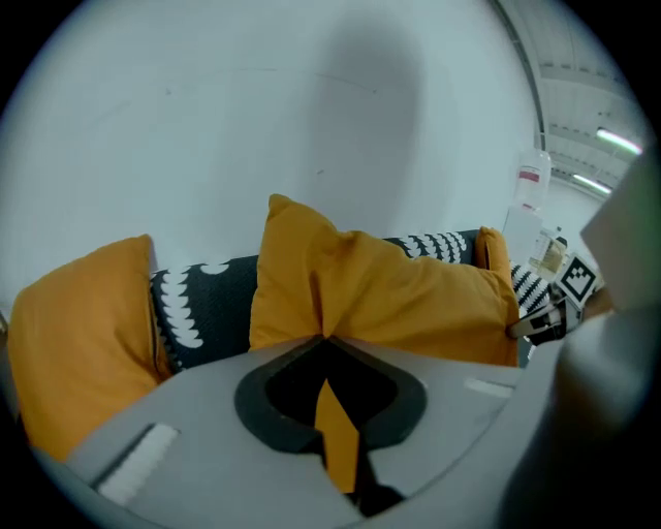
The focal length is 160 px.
Range to pixel (x=333, y=144) (inches)? Digits only.

8.7

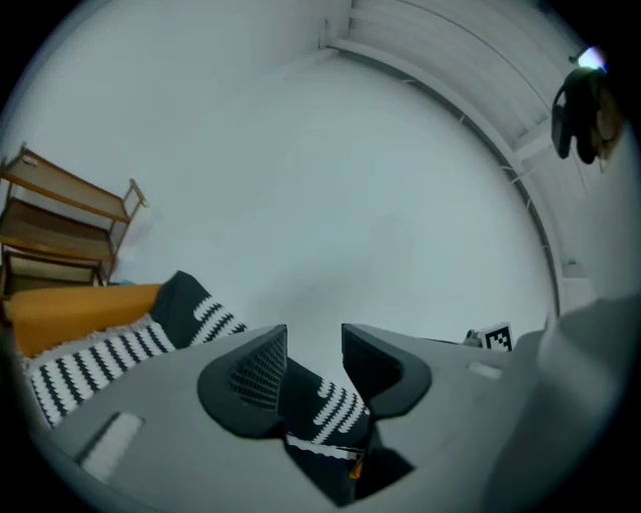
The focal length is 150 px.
Range to pixel (x=339, y=222) (inches)? Digits only.

24.6

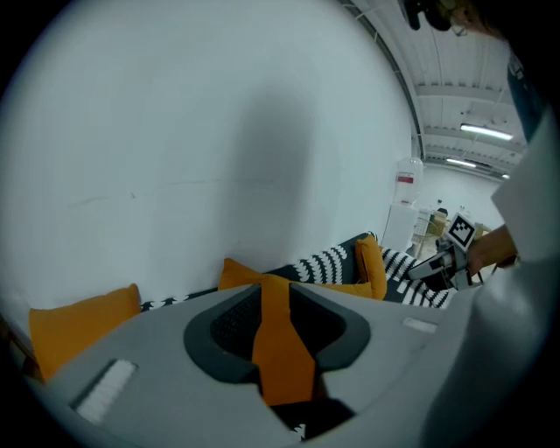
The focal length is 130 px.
Range to pixel (x=218, y=122) (inches)? Digits only.

9.4

